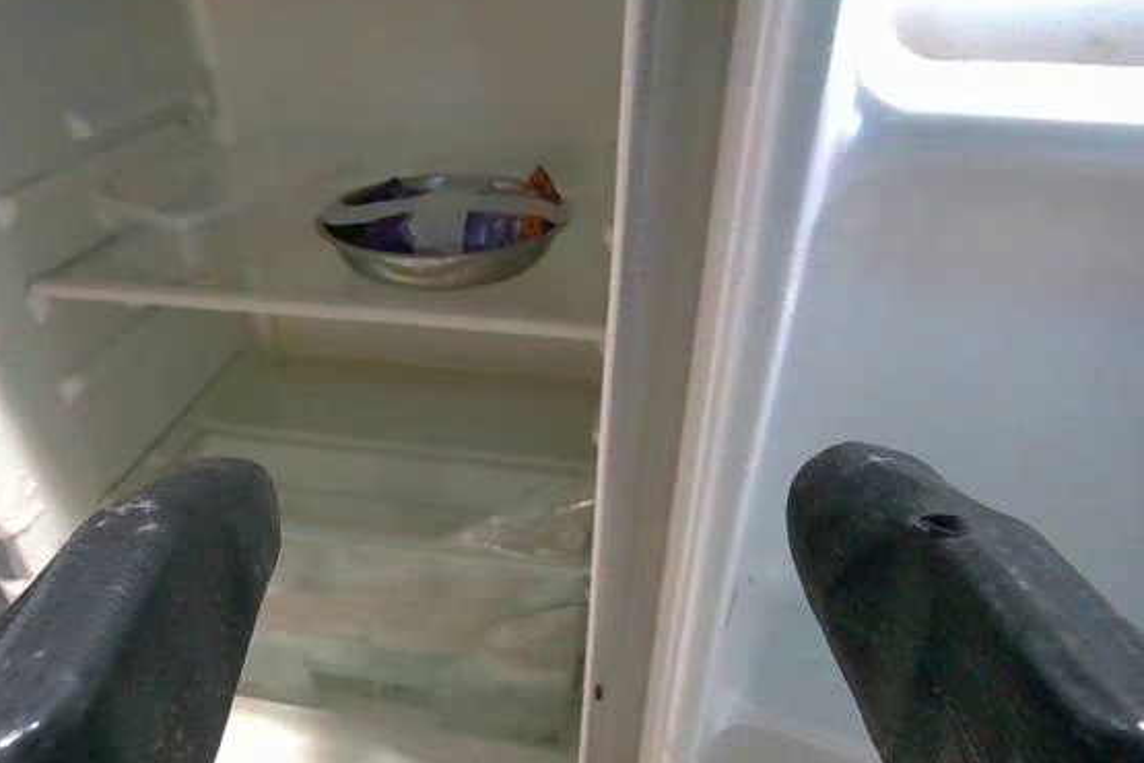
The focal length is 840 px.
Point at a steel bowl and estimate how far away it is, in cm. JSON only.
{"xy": [438, 229], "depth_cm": 49.9}
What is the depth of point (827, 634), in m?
0.097
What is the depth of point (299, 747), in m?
0.676
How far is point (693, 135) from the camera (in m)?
0.232
